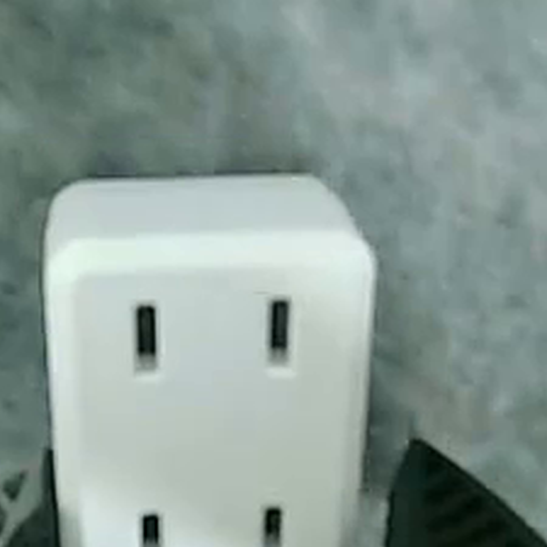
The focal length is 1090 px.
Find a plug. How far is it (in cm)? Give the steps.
Location: (210, 300)
Endpoints: (53, 437), (364, 429)
Apparent size = √((364 - 53)² + (437 - 429)²) = 311 px
Actual size ≈ 3.0 cm
Distance = focal length × actual size / apparent size = 1090 × 3.0 / 311 = 10.5 cm
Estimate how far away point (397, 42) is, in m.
0.111
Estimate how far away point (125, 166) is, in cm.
11.5
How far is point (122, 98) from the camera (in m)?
0.112
